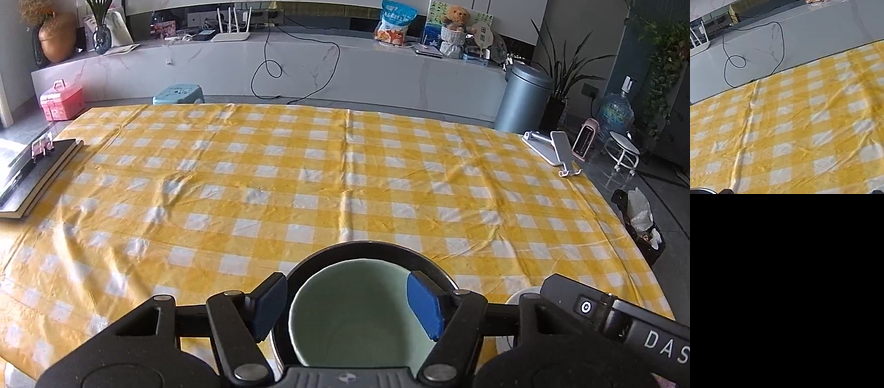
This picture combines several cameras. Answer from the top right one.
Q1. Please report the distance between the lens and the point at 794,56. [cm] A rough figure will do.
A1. 173 cm

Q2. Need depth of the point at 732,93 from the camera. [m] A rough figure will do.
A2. 0.69 m

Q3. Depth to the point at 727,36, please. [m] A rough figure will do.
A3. 1.77 m

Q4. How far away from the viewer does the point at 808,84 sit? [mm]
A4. 578 mm

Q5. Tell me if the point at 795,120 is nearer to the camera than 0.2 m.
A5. no

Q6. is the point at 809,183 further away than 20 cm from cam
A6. yes

